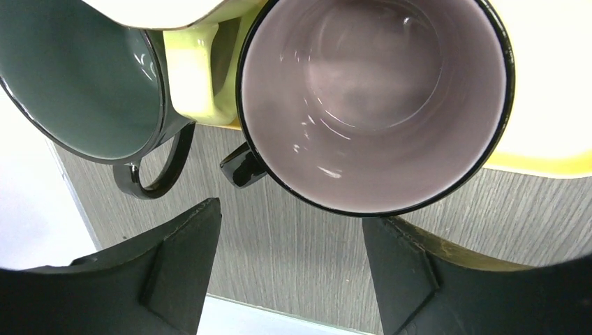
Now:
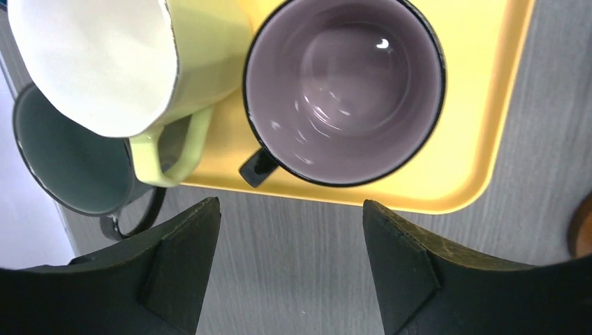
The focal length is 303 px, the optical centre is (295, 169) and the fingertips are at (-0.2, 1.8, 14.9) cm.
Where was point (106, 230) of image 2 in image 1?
[122, 182]
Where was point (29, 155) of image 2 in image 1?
[5, 70]
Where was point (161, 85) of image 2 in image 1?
out of view
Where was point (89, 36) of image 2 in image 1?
out of view
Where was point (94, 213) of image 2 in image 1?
[105, 159]
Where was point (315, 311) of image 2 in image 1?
[361, 280]
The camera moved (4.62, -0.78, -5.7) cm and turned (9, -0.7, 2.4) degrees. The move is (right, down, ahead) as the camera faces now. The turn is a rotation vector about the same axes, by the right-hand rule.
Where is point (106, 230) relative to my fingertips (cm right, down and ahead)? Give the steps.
In image 1: (122, 182)
Lens distortion: small
Without the rotation = (122, 182) rotated by (-9, 0.7, -2.4) degrees = (125, 237)
Shift in x = 125 − 106 = 19 px
Pixels from centre = 125 − 295 = -170 px
Depth = (focal length × move right − pixels from centre × move ahead) / shift = (303 × 4.62 − (-170) × (-5.7)) / 19 = (1399.86 − 969) / 19 = 430.86 / 19 = 22.7 cm
Right of the camera ≈ -14.4 cm
Down from the camera ≈ 4.6 cm
From the fingertips = (right, down, depth) − fingertips = (-14.4, 4.6, 22.7) − (-0.2, 1.8, 14.9) = (-14.2, 2.8, 7.8) cm
Would the fingertips close on that exact spot? no
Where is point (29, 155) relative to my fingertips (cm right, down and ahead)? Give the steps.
In image 1: (5, 70)
Lens distortion: small
Without the rotation = (5, 70) rotated by (-9, 0.7, -2.4) degrees = (19, 133)
Shift in y = 133 − 155 = -22 px
Pixels from centre = 133 − 169 = -36 px
Depth = (focal length × move down − pixels from centre × move ahead) / shift = (303 × (-0.78) − (-36) × (-5.7)) / (-22) = (-236.34 − 205.2) / (-22) = -441.54 / (-22) = 20.1 cm
Right of the camera ≈ -17.9 cm
Down from the camera ≈ -0.9 cm
From the fingertips = (right, down, depth) − fingertips = (-17.9, -0.9, 20.1) − (-0.2, 1.8, 14.9) = (-17.7, -2.7, 5.2) cm
Would the fingertips close on that exact spot? no
